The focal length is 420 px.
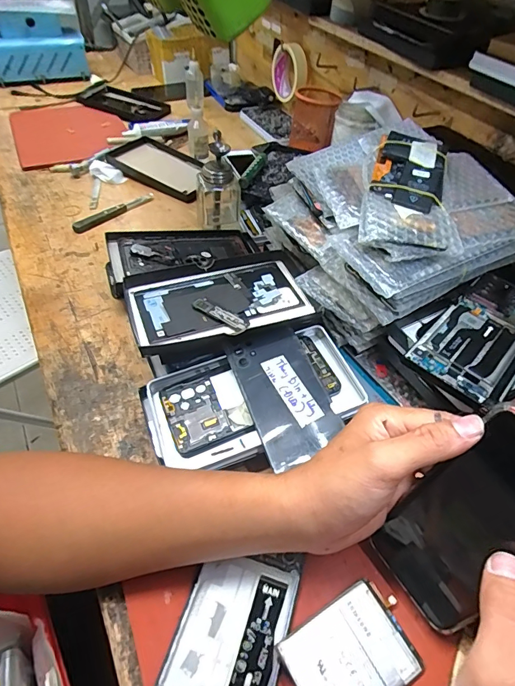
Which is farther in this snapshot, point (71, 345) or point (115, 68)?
point (115, 68)

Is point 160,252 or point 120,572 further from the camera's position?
point 160,252

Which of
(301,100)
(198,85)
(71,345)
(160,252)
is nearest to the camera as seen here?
(71,345)

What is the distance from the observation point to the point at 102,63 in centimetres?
94.2

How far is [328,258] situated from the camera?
40.1cm

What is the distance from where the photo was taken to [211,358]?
0.401 m

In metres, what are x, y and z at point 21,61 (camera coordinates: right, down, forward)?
(-0.452, -0.538, 0.800)

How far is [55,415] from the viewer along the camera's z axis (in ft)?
1.254

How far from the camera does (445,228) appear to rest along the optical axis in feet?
1.155

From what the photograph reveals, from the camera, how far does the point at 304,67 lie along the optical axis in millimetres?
742

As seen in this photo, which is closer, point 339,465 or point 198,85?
point 339,465

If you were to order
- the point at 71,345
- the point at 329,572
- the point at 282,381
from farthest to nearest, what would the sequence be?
the point at 71,345, the point at 282,381, the point at 329,572

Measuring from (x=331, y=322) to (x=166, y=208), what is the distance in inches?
13.05

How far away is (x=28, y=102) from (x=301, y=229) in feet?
2.357

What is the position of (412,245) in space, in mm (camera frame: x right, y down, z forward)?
(129, -81, 346)

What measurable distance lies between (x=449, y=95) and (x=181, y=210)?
0.388 metres

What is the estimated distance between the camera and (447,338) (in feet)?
1.140

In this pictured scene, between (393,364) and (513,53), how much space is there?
0.320m

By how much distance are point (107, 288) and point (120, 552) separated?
0.317m

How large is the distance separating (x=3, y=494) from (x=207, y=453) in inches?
5.82

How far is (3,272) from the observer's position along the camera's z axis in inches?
35.20

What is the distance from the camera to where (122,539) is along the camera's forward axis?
0.261 metres

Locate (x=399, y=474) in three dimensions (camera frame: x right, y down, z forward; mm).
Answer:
(80, 74, 236)
